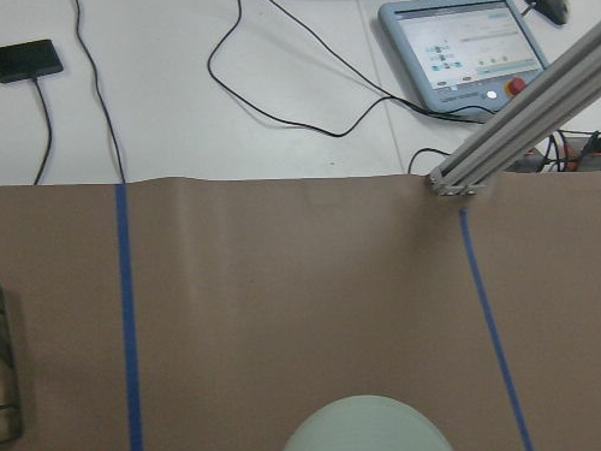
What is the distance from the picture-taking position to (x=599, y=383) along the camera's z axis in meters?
0.661

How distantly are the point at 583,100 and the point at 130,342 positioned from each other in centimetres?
48.1

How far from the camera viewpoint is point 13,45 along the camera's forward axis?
69.8 centimetres

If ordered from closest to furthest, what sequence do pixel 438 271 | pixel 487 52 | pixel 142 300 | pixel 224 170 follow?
1. pixel 142 300
2. pixel 438 271
3. pixel 224 170
4. pixel 487 52

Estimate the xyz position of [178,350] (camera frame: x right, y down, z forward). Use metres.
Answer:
(-0.113, 0.116, 0.524)

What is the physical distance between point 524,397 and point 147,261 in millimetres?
437

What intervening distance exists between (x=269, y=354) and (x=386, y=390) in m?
0.128

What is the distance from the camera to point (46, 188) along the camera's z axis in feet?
1.786

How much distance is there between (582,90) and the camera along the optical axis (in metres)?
0.502

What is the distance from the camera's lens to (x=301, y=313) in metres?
0.576

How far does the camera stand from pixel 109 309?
520mm

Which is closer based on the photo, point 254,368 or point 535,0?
point 254,368

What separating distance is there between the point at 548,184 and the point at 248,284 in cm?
45.8

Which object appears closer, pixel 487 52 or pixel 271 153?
pixel 271 153

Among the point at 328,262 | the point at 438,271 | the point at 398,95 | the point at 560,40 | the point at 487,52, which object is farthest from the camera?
the point at 560,40

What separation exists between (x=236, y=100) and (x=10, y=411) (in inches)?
18.95

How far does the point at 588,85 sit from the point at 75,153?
0.563 meters

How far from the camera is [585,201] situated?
77.4 centimetres

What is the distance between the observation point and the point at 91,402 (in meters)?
0.485

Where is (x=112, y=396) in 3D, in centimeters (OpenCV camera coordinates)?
(-16.2, 14.8, 49.2)

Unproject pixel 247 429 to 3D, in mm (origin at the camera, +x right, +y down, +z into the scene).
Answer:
(-49, 187, 515)

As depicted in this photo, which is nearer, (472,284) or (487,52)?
(472,284)

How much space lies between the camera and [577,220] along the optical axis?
2.475 feet
